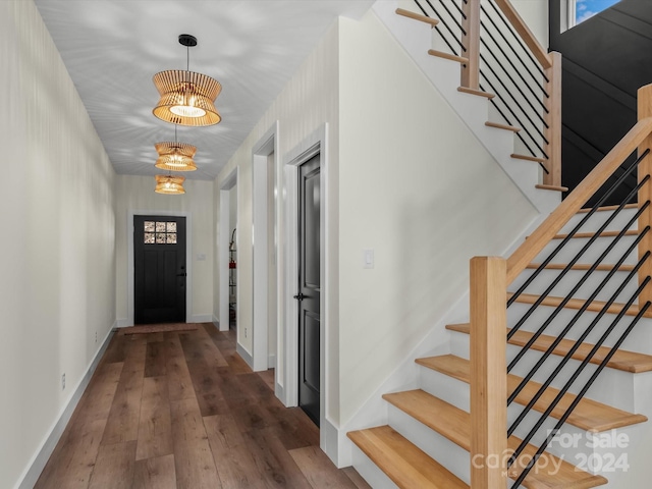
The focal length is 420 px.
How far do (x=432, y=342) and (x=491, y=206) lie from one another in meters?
1.04

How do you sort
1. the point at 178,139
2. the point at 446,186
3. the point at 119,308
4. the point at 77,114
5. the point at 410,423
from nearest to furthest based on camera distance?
the point at 410,423, the point at 446,186, the point at 77,114, the point at 178,139, the point at 119,308

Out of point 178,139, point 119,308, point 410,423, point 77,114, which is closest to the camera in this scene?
point 410,423

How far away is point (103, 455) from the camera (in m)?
2.68

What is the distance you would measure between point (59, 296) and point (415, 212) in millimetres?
2567

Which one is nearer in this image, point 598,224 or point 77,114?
point 598,224

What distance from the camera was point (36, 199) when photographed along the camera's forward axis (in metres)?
2.48

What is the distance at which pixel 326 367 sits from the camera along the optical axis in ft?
8.84

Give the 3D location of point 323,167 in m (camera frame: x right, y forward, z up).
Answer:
(-0.02, 2.73, 0.50)

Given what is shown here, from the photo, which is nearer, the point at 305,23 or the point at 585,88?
the point at 305,23

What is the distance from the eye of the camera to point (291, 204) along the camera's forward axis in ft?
11.3

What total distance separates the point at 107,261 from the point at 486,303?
18.7 feet

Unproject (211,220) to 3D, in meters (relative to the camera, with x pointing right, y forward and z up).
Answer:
(-2.17, 8.02, 0.45)

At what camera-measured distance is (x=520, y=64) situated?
405 centimetres

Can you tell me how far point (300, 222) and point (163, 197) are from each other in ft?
16.7

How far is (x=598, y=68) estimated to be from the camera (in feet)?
12.3

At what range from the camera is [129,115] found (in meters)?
4.32

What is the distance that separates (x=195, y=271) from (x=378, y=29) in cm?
621

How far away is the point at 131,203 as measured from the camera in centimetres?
748

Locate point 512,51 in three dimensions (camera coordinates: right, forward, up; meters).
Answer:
(1.63, 3.69, 1.68)

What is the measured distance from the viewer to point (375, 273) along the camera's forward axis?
8.57 ft

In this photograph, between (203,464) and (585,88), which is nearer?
(203,464)

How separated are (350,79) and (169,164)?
2284mm
